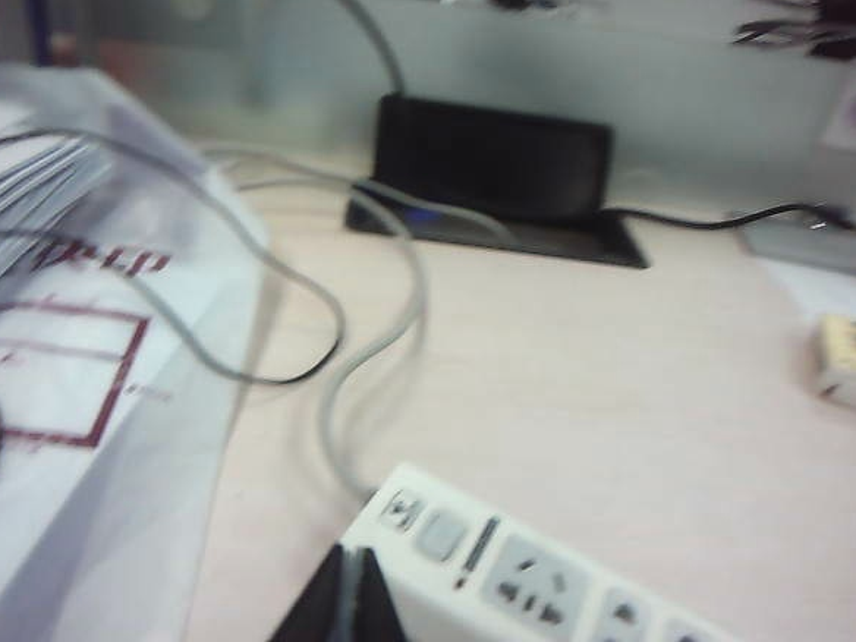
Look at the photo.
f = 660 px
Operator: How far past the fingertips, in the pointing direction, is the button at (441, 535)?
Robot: About 0.119 m
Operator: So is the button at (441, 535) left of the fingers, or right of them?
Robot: Right
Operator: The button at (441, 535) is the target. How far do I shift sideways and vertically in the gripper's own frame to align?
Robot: Right: 0.018 m; down: 0.132 m
